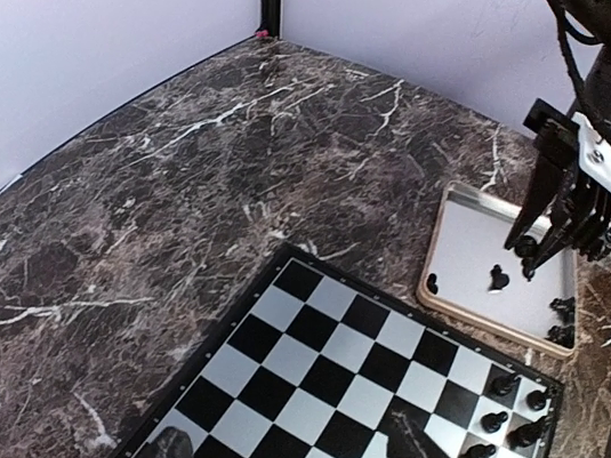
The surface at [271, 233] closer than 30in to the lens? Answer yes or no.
yes

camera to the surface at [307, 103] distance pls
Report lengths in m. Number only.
0.534

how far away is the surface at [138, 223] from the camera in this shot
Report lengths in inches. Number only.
14.7

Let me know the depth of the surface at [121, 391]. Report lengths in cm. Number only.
26.2

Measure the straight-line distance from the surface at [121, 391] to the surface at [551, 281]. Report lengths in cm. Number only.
42.1

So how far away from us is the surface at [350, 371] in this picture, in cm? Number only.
27.4

